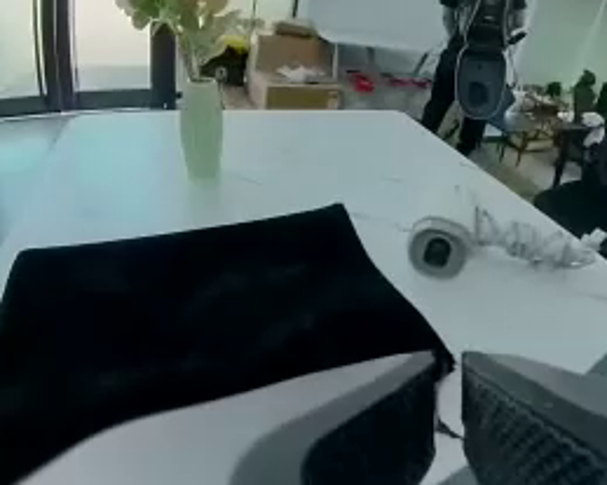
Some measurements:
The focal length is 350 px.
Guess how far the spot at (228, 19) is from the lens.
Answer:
40.0 centimeters
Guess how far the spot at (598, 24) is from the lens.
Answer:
289.8 centimeters
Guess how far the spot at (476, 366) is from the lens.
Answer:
9.5 centimeters
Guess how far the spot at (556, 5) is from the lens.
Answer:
269.1 centimeters
